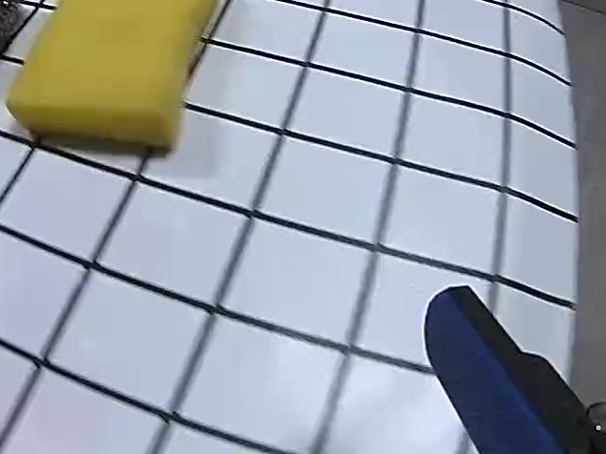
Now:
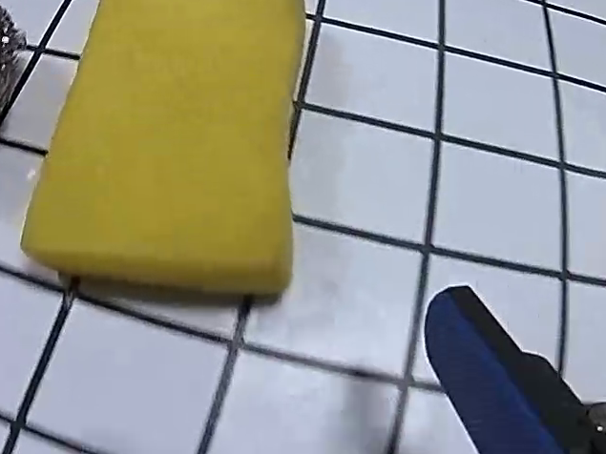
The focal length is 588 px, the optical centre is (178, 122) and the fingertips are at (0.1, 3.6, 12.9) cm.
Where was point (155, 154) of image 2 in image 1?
[93, 51]
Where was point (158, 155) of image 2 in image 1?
[95, 52]
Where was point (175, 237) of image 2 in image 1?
[97, 97]
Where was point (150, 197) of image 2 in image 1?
[85, 76]
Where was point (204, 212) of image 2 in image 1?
[117, 82]
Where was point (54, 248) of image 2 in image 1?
[22, 102]
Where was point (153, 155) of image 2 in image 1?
[92, 52]
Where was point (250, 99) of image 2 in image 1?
[161, 24]
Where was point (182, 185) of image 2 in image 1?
[107, 68]
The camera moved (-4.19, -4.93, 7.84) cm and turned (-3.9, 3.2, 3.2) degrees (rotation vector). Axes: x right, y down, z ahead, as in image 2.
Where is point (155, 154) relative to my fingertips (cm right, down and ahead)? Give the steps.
Same point in image 1: (93, 51)
Lens distortion: small
With the camera's turn undone = (93, 51) rotated by (3.9, -3.2, -3.2) degrees = (53, 15)
Shift in y = 15 − 154 = -139 px
Pixels from centre = 15 − 122 = -107 px
Depth = (focal length × move down − pixels from centre × move ahead) ÷ shift = (588 × (-4.93) − (-107) × 7.84) ÷ (-139) = (-2898.84 − (-838.88)) ÷ (-139) = -2059.96 ÷ (-139) = 14.8 cm
Right of the camera = (x − centre x) × depth ÷ focal length = (155 − 178) × 14.8 ÷ 588 = -0.6 cm
Down from the camera = (y − centre y) × depth ÷ focal length = (154 − 122) × 14.8 ÷ 588 = 0.8 cm
From the fingertips = (right, down, depth) − fingertips = (-0.6, 0.8, 14.8) − (0.1, 3.6, 12.9) = (-0.7, -2.8, 1.9) cm
Between the fingers? no
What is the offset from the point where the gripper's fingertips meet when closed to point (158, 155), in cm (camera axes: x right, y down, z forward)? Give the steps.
Same point in image 1: (95, 52)
Lens distortion: small
With the camera's turn undone = (95, 52) rotated by (3.9, -3.2, -3.2) degrees = (55, 16)
Shift in y = 16 − 155 = -139 px
Pixels from centre = 16 − 122 = -106 px
Depth = (focal length × move down − pixels from centre × move ahead) ÷ shift = (588 × (-4.93) − (-106) × 7.84) ÷ (-139) = (-2898.84 − (-831.04)) ÷ (-139) = -2067.8 ÷ (-139) = 14.9 cm
Right of the camera = (x − centre x) × depth ÷ focal length = (158 − 178) × 14.9 ÷ 588 = -0.5 cm
Down from the camera = (y − centre y) × depth ÷ focal length = (155 − 122) × 14.9 ÷ 588 = 0.8 cm
From the fingertips = (right, down, depth) − fingertips = (-0.5, 0.8, 14.9) − (0.1, 3.6, 12.9) = (-0.6, -2.8, 2.0) cm
Between the fingers? no
